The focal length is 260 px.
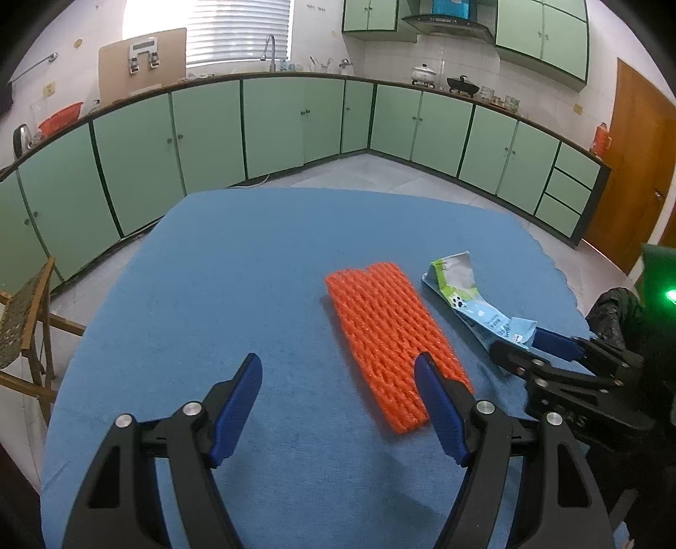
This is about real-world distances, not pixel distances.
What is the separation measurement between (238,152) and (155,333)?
4.948 feet

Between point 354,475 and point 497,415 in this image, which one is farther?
point 354,475

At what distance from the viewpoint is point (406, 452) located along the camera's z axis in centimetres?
13.0

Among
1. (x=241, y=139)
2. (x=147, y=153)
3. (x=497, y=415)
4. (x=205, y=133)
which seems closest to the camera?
(x=497, y=415)

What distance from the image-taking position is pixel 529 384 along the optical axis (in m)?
0.113

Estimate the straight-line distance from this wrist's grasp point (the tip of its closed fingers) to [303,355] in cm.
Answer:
5.4

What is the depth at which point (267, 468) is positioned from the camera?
11.8 centimetres

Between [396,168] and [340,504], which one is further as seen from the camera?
[396,168]

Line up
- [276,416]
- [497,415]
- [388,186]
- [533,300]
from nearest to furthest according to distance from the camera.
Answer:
[497,415]
[276,416]
[533,300]
[388,186]

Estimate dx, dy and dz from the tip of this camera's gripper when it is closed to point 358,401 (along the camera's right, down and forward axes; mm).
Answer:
(13, 38, 24)

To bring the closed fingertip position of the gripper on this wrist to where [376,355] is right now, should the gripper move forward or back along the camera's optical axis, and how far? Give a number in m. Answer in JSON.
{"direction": "forward", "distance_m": 0.032}

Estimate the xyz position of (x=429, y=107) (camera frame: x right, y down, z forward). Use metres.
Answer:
(0.744, -1.471, 1.640)

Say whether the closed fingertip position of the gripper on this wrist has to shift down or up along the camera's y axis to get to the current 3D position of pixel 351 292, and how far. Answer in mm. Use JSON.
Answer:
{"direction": "up", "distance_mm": 31}

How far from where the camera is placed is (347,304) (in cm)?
18.8

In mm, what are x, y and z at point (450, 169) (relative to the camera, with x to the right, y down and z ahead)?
(934, -979, 1858)

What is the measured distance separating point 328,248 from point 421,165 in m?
2.162

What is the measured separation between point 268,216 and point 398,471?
30.0 centimetres

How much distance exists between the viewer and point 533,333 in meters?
0.167

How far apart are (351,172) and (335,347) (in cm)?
188.1

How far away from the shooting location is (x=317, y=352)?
17.9cm

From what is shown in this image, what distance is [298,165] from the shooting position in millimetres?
1753

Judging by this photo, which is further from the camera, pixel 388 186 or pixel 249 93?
pixel 388 186

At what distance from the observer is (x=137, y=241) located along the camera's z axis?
42.96 inches

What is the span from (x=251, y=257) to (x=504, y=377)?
257 millimetres

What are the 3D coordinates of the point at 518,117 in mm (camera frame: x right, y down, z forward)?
(1299, -1232, 1223)

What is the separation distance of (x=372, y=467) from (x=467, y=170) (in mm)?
2197

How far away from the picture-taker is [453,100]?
148.1 cm
